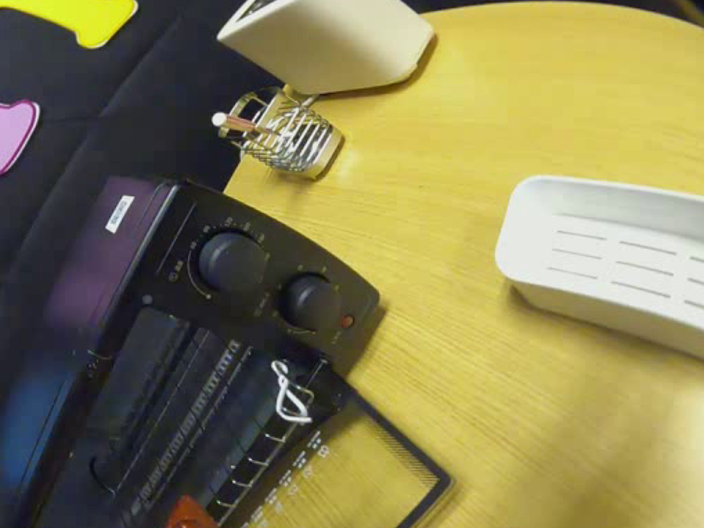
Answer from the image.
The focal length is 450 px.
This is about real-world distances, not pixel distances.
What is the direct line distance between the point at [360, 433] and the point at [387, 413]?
2.6 cm.
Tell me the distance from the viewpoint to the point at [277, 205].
53.9 cm.
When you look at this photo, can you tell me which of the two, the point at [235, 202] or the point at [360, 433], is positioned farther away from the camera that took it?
The point at [360, 433].
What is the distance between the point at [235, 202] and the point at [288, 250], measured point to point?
4.7 cm.
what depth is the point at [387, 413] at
30.0 cm.
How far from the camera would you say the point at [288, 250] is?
26.8 cm.
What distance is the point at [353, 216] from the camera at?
43.3 cm.
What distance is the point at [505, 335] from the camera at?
27.4 cm.
